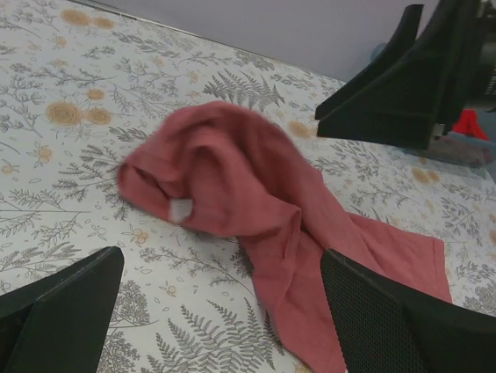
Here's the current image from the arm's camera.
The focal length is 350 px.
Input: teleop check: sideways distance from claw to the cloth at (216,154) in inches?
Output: 0.2 inches to the left
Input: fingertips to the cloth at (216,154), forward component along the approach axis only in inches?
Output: approximately 6.9 inches
